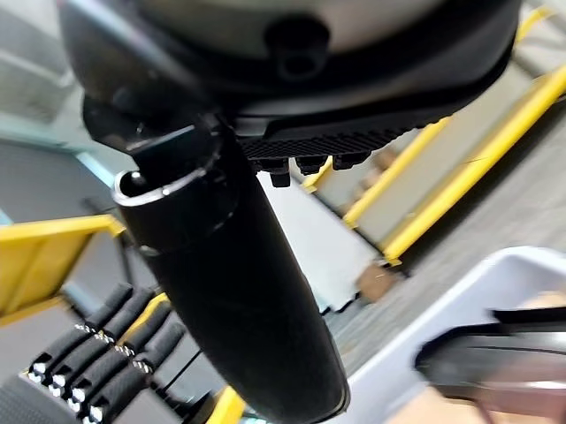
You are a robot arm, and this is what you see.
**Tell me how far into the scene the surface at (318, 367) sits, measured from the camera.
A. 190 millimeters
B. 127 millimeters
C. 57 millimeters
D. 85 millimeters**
D

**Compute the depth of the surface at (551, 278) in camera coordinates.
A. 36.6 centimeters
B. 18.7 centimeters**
A

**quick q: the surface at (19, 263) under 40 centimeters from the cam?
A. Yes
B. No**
B

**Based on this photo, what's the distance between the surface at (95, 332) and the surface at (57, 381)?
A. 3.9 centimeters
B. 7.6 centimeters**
A

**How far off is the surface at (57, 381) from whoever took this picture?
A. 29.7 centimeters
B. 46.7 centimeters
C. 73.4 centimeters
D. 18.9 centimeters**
D

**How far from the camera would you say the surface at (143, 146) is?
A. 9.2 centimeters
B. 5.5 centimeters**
B

